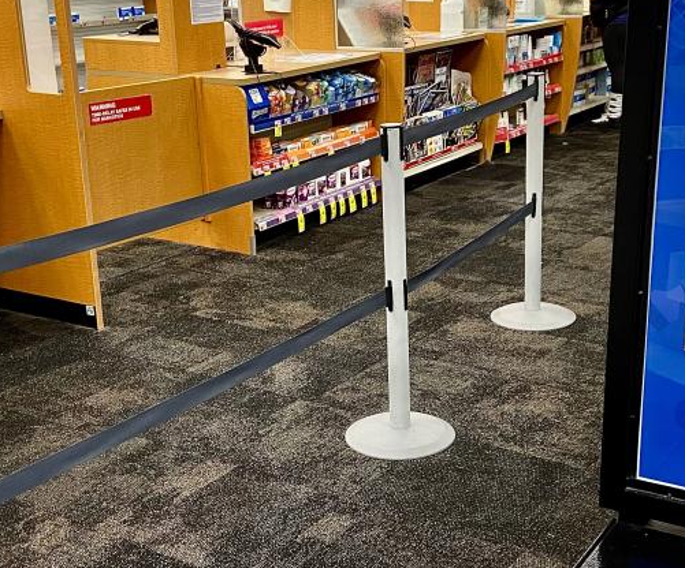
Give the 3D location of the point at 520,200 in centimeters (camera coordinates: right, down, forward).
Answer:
(109, -52, 627)

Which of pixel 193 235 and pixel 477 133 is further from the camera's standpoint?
pixel 477 133

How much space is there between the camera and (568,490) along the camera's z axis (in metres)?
2.88

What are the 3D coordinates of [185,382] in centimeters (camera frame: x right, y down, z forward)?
(-57, 36, 375)

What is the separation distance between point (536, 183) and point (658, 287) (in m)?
2.53

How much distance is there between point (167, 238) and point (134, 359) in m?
1.77

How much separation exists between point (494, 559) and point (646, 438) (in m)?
1.10

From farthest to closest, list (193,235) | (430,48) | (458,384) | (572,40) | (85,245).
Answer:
(572,40), (430,48), (193,235), (458,384), (85,245)

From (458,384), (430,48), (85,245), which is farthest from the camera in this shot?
(430,48)

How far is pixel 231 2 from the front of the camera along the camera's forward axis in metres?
10.5

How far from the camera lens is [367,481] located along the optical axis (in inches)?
117

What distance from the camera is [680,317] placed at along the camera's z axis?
1.47 metres

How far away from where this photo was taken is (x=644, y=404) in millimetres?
1541

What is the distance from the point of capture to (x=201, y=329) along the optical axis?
428cm

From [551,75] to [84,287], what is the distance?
5.17 metres

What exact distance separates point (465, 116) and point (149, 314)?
179 cm

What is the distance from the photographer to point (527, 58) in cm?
765

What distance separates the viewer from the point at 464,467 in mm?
3041

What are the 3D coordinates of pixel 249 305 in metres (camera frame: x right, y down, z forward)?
(-0.41, 0.10, 4.56)

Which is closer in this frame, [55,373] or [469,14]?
[55,373]

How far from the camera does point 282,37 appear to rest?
629 centimetres

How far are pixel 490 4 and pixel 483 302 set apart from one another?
353 centimetres

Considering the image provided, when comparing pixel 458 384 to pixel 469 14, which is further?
pixel 469 14
